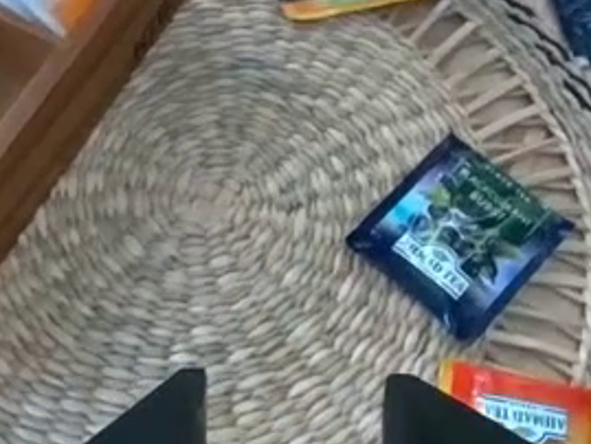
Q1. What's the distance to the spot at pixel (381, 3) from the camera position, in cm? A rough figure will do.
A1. 34 centimeters

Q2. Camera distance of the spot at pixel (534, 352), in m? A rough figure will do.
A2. 0.28 meters

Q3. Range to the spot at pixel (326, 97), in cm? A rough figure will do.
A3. 32 centimeters

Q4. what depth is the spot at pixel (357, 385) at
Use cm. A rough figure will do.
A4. 26 centimeters

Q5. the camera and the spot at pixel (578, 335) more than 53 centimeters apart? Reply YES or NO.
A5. NO

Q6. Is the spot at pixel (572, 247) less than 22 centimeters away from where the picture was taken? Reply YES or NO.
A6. NO

